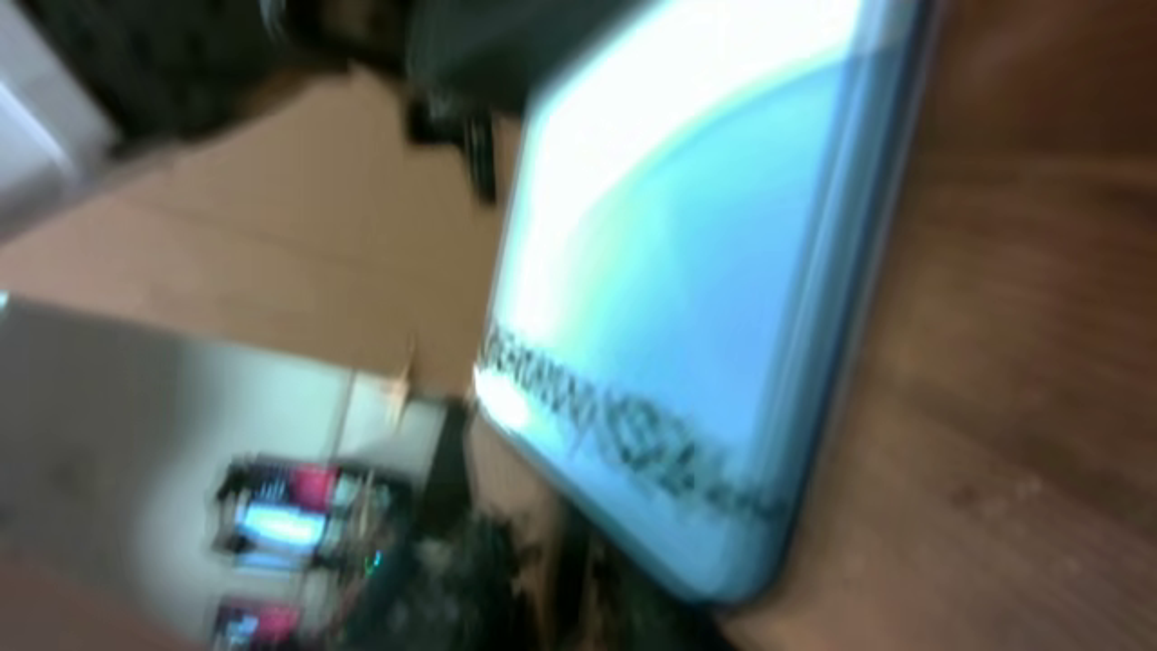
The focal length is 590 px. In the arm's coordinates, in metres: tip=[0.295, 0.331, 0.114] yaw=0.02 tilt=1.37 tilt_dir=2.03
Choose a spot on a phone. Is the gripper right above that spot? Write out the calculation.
Phone: at (720, 127)
Spot straight below the gripper: (1058, 616)
Offset right in the picture ≈ 0.061 m (as if seen from straight overhead; perspective puts the point's pixel left of the landing spot)
Offset up in the picture ≈ 0.026 m
Picture right, in the arm's axes = (cos(yaw), sin(yaw)) = (cos(0.02), sin(0.02)) = (1.000, 0.020)
Picture up, in the arm's axes = (-sin(yaw), cos(yaw)) = (-0.020, 1.000)
Move = offset right × picture right + offset up × picture up = 0.061 × (1.000, 0.020) + 0.026 × (-0.020, 1.000) = (0.060, 0.027) m
Target = tip + move = (0.295, 0.331) + (0.060, 0.027) = (0.355, 0.358) m
Distance to move = √(0.060² + 0.027²) = 0.066 m
Lined up (within 0.02 m)? 0.066 ≥ 0.02, so no
